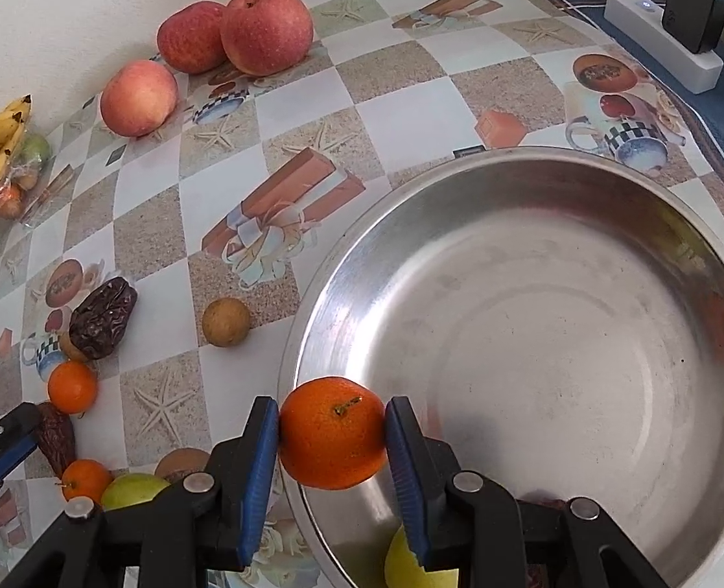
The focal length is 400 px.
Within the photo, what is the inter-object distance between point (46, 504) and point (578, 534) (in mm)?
320

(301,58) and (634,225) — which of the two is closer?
(634,225)

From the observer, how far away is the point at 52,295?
0.253 m

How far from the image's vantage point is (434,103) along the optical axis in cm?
22.4

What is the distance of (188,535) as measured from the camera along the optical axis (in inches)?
2.20

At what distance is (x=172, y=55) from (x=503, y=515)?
0.388 metres

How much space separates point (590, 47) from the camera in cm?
21.4

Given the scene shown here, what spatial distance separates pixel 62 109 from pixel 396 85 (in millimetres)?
429

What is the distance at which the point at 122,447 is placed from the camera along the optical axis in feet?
0.643

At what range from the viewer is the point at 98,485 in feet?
0.559

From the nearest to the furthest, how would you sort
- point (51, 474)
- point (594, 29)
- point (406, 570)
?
1. point (406, 570)
2. point (51, 474)
3. point (594, 29)

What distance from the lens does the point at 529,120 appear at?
0.208 meters

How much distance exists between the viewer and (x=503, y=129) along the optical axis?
210 millimetres

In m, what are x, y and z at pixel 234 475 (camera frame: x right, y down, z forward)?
(-0.027, 0.039, 0.076)

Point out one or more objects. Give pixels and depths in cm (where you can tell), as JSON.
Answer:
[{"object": "power strip", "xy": [660, 36]}, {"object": "mandarin", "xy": [333, 441], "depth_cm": 10.9}, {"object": "steel bowl", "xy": [459, 172], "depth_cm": 17.5}]

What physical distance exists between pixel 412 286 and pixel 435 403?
0.184 ft

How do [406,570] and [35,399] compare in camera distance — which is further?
[35,399]

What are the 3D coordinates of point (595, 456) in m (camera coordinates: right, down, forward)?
(0.108, 0.072, 0.147)
